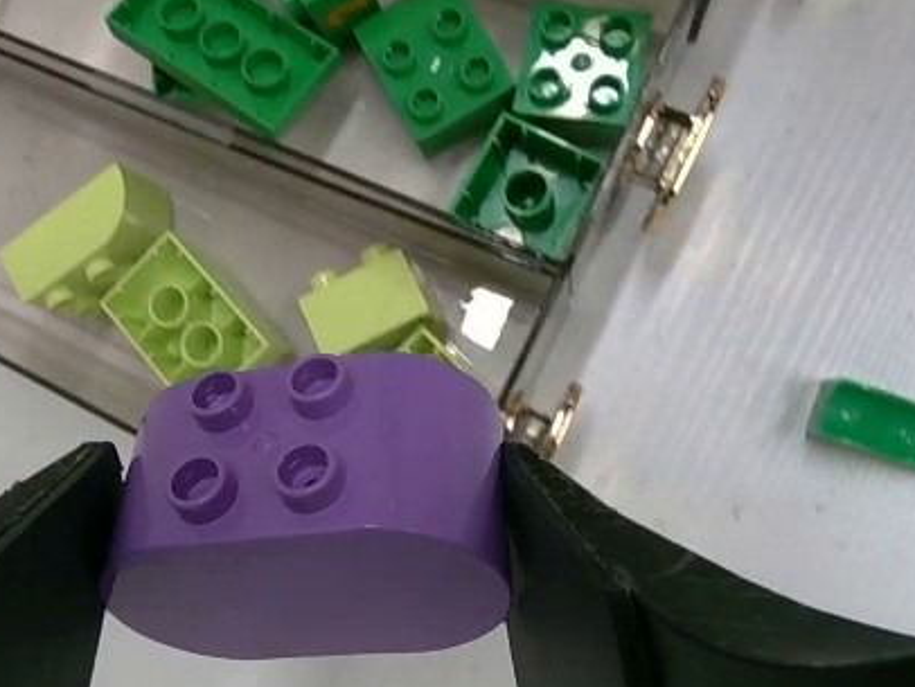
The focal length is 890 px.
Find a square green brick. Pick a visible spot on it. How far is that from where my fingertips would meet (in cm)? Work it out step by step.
Where the fingertips would meet: pixel (300, 462), depth ≈ 14.9 cm
Square green brick: pixel (587, 59), depth ≈ 23.2 cm
Forward = object depth - fingertip depth = 23.2 - 14.9 = 8.3 cm
Right of the fingertips ≈ 7.2 cm
Down from the fingertips ≈ -9.7 cm
Straight-line distance = √(forward² + right² + down²) = √(8.3² + 7.2² + (-9.7)²) = 14.7 cm
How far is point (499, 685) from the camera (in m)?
0.254
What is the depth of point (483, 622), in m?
0.132
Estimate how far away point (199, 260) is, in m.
0.264
